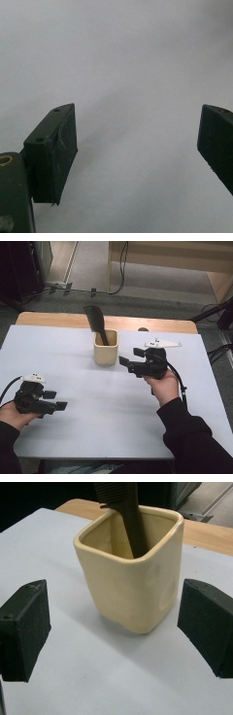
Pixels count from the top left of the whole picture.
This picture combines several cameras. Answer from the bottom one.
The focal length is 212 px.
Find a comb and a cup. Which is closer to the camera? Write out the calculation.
Comb: at (127, 511), depth ≈ 20.6 cm
Cup: at (131, 584), depth ≈ 17.7 cm
Depths: 17.7 < 20.6
Closer: cup
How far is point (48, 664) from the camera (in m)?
0.24
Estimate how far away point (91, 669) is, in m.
0.23
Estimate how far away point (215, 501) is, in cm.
163.8
